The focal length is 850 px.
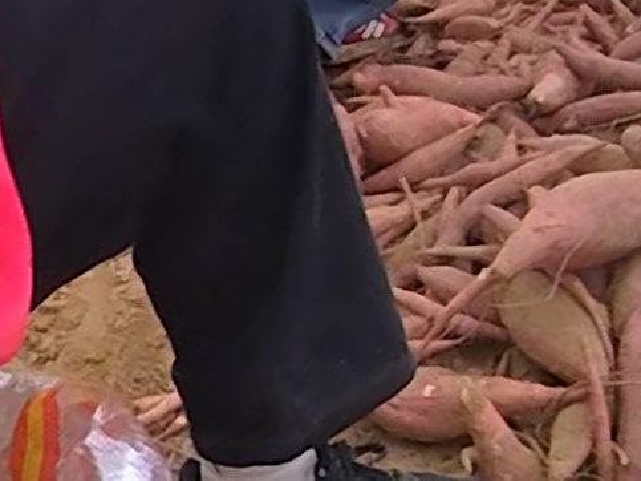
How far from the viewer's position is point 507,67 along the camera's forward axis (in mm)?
1348

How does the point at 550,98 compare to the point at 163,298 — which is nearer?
the point at 163,298

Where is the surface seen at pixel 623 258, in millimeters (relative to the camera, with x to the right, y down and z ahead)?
(271, 16, 752)

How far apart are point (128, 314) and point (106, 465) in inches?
18.65

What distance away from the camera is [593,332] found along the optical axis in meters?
0.697

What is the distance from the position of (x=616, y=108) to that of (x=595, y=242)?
457mm

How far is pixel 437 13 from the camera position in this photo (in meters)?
1.458

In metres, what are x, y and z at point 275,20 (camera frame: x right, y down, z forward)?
(-0.024, -0.116, 0.447)

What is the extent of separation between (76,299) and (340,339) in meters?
0.446

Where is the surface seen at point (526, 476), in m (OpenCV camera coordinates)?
(0.157, 0.180, 0.644)

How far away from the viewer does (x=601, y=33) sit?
1349 millimetres

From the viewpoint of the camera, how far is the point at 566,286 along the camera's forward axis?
733 millimetres

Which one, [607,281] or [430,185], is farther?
[430,185]

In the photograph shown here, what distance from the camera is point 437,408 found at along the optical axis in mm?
722

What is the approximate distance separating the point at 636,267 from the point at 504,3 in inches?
36.42

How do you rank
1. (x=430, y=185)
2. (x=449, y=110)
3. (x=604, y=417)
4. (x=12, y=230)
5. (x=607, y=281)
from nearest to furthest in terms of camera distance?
1. (x=12, y=230)
2. (x=604, y=417)
3. (x=607, y=281)
4. (x=430, y=185)
5. (x=449, y=110)

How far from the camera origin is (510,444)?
2.139 feet

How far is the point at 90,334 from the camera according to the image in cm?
84.7

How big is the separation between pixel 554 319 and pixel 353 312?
26.2 centimetres

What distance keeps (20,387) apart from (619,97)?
0.885 metres

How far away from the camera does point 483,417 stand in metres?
0.654

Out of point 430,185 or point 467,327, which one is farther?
point 430,185

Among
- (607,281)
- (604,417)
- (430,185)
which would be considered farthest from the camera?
(430,185)
